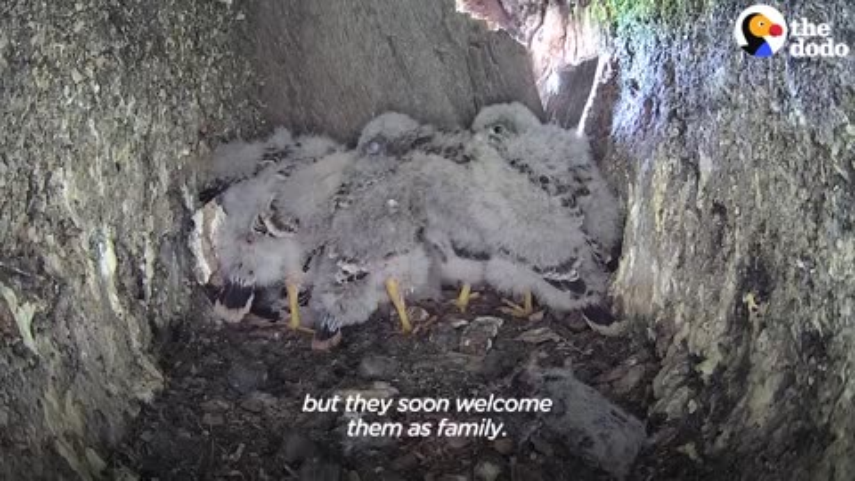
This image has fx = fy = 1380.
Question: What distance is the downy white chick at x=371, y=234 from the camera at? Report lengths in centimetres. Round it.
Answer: ~115 cm

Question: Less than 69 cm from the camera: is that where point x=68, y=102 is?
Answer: no

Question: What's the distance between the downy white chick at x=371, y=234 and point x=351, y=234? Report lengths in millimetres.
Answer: ~16 mm

